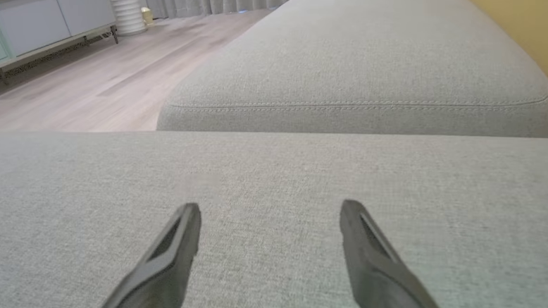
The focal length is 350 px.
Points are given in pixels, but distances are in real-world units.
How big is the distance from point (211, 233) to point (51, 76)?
2494 millimetres

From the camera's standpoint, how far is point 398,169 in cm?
21.8

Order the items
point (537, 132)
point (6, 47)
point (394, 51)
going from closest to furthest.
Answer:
point (537, 132) → point (394, 51) → point (6, 47)

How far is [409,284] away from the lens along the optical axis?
0.239 ft

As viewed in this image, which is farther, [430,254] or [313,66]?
[313,66]

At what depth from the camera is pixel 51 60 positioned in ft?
8.61

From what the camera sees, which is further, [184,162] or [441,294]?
[184,162]

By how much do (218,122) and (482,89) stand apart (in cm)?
32.5

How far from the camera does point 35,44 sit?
7.185 ft

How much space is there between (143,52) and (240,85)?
7.320ft

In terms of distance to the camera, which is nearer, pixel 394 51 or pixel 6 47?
pixel 394 51

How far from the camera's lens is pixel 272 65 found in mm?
519

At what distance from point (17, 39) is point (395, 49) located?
7.834ft

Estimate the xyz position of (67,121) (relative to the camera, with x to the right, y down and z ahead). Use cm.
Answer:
(-87.8, -13.7, 146.0)

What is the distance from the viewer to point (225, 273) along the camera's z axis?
15.1cm

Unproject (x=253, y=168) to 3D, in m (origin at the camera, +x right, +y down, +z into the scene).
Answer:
(-0.014, 0.010, 0.238)

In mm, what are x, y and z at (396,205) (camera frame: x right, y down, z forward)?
(64, 27, 181)

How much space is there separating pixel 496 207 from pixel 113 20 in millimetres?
3233

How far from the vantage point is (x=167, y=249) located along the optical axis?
8.4 cm

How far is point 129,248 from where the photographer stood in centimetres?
17.5

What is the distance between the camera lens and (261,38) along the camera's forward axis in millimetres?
648

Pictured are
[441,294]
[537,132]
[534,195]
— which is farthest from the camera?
[537,132]

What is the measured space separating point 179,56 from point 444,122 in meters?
2.06
